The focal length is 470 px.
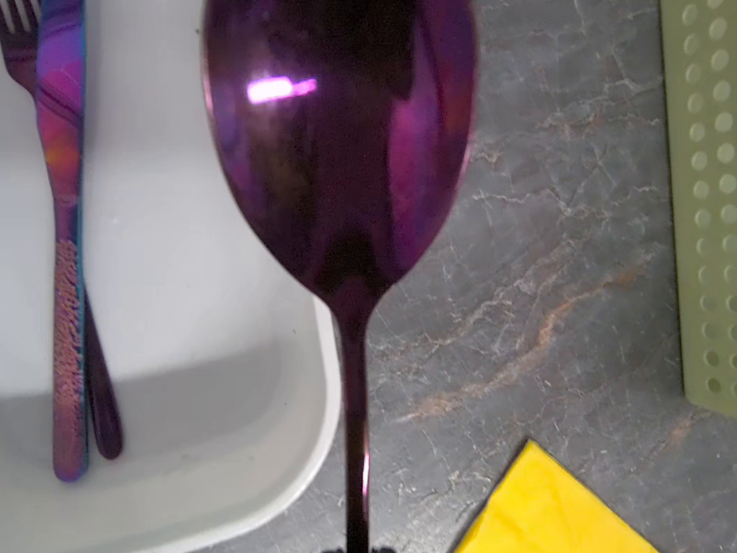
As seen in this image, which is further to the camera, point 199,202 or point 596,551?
point 596,551

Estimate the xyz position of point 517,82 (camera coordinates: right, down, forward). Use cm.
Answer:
(8.2, -9.9, 27.2)

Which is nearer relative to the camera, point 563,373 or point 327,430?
point 327,430

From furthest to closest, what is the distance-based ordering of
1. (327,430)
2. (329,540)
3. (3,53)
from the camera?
1. (329,540)
2. (3,53)
3. (327,430)

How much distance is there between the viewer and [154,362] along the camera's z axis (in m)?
0.220

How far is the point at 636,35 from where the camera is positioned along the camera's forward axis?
0.291m

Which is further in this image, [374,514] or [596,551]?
[596,551]

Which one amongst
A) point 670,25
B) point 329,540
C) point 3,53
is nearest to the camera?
point 3,53

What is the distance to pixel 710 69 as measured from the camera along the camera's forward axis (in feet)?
0.859

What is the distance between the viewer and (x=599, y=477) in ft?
0.920

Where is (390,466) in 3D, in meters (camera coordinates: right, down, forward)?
(0.012, 0.096, 0.248)

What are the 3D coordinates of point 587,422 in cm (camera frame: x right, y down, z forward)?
(13.0, 8.2, 27.9)

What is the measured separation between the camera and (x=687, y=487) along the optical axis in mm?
296

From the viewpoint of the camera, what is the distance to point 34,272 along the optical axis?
8.16 inches

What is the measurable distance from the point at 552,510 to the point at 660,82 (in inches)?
9.67

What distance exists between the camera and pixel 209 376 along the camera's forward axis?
227mm

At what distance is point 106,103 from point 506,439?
0.259 metres

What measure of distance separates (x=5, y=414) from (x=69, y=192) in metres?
0.098

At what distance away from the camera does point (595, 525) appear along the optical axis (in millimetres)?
277

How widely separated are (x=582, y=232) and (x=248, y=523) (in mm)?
230

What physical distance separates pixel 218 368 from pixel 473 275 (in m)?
0.143

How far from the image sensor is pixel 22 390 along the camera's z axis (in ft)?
0.674

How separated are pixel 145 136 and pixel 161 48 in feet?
0.127
